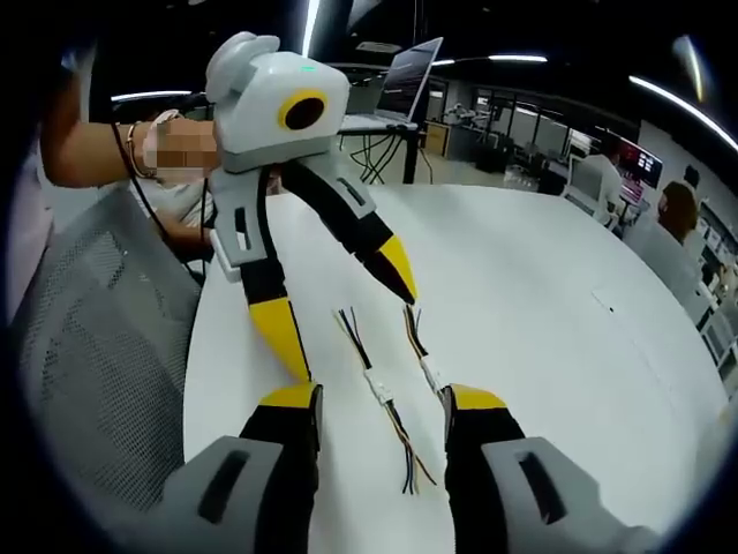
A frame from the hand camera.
<question>What's the range from the camera to the laptop near (409,75)? I need it in m.</question>
<answer>0.456 m</answer>
<question>How far back from the lens is the spot at (326,433)? I need it in m.</question>
<answer>0.150 m</answer>
<question>Is the spot at (527,201) set back farther from the camera than the spot at (494,402)?</question>
<answer>yes</answer>
